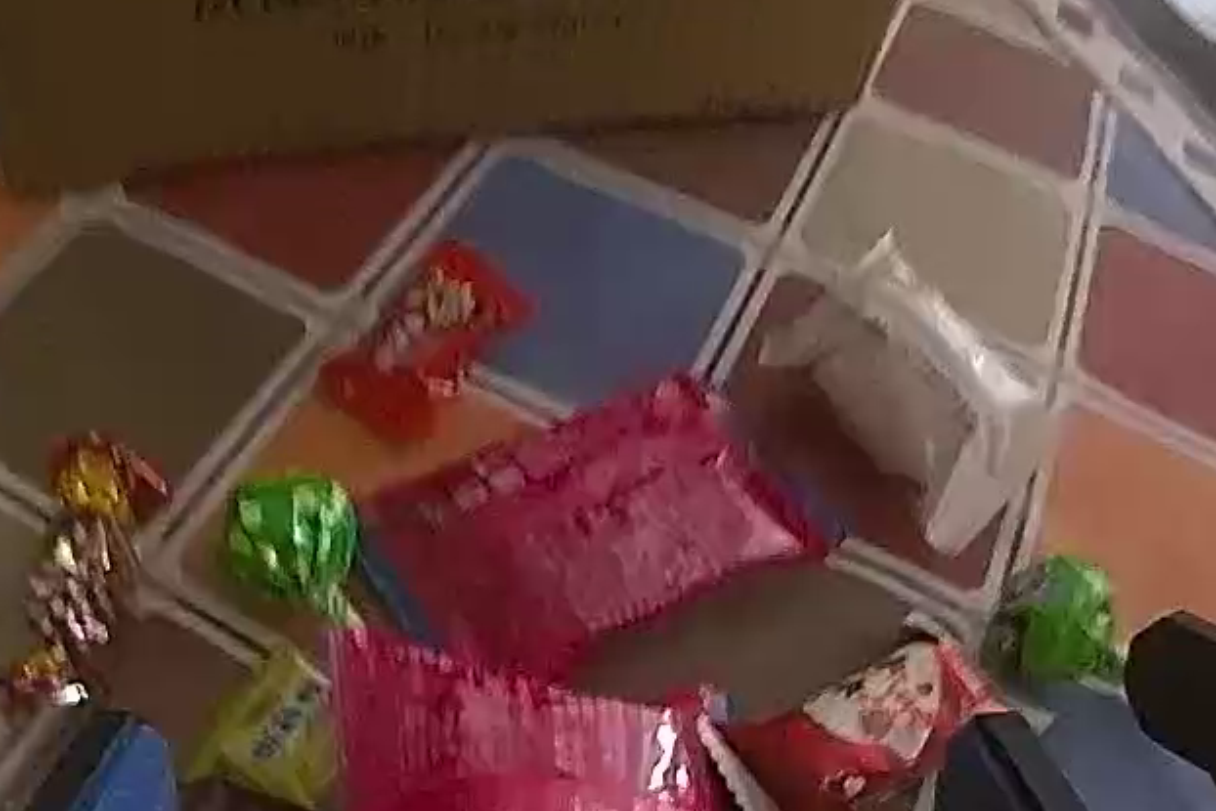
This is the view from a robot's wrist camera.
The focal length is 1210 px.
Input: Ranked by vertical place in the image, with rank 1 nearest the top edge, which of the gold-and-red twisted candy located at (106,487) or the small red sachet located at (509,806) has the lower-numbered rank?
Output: the gold-and-red twisted candy
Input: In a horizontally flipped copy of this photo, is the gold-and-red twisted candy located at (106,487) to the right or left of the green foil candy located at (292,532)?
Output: right
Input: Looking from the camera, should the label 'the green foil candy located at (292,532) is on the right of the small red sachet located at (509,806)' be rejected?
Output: yes
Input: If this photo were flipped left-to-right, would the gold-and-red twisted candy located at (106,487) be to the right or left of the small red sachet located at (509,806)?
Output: right
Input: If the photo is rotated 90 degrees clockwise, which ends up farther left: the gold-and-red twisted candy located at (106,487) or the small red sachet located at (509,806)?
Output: the small red sachet
